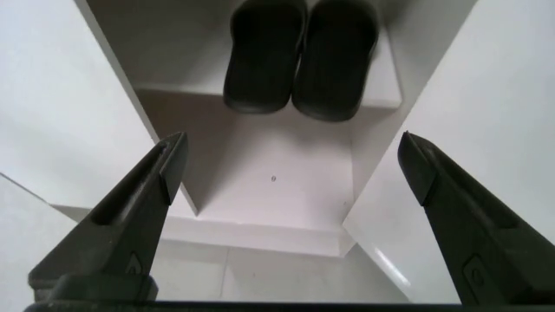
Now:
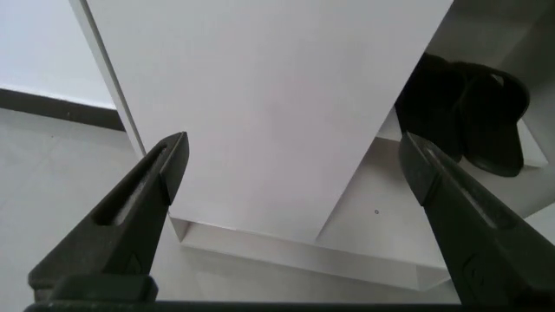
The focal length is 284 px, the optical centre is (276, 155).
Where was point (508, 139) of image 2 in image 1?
[348, 79]
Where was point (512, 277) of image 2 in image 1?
on the gripper
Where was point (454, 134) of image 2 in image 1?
[283, 79]
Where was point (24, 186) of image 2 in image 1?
out of view
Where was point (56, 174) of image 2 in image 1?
out of view
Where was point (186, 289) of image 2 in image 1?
hidden
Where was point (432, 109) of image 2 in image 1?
[264, 52]
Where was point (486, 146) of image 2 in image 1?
[318, 89]
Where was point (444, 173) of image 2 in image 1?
on the gripper
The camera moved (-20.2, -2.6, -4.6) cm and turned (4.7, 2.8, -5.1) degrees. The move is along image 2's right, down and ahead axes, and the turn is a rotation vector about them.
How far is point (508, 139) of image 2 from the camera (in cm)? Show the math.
In image 1: (348, 79)
Lens distortion: small
With the camera's turn undone = (348, 79) rotated by (-4.7, -2.8, 5.1) degrees = (338, 110)
Disparity in x = 338 - 508 = -170 px
Pixels from centre = 338 - 276 = 62 px
Depth = (focal length * move right - pixels from centre * move ahead) / disparity = (284 * (-20.2) - 62 * (-4.6)) / (-170) = (-5736.8 - (-285.2)) / (-170) = -5451.6 / (-170) = 32.1 cm
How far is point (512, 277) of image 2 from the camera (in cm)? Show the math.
In image 1: it moves with the camera, so can't triangulate
Depth ≈ 6.5 cm
